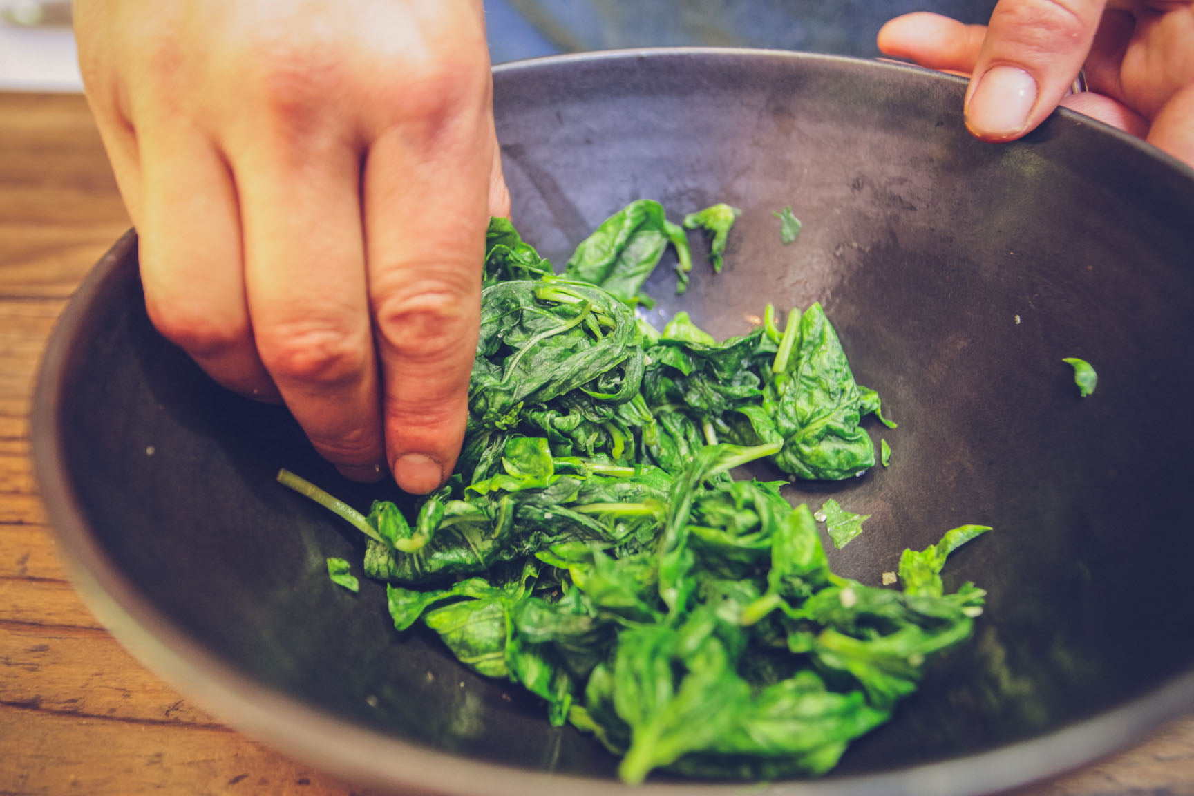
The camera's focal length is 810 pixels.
I want to know how far the spinach stem at pixel [327, 501] is from the camera. In millimeters, please. No need to be exact.
=> 196
What's the distance between the spinach stem at pixel [327, 501] and the pile of greens at pixel [657, 520]? In millimeters, please. No need to be exact.
=> 80
What's the z-distance of point [838, 101] from the camera? In millimeters, please. No need to be exact.
=> 240
Range to the pile of greens? In millimeters, please. No need to be exact.
=> 194
How far back from the lens is point [844, 232]? In millimeters, please. No need to be exact.
=> 247
What distance is there between point [821, 279] and point [838, 101]? In millimeters, please. No need to be exact.
=> 53
